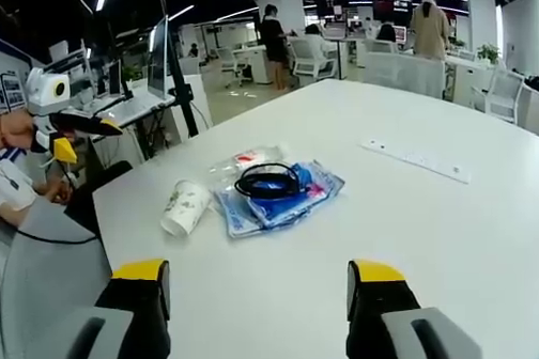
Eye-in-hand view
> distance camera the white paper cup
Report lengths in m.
0.352 meters
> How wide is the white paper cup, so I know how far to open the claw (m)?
0.056 meters
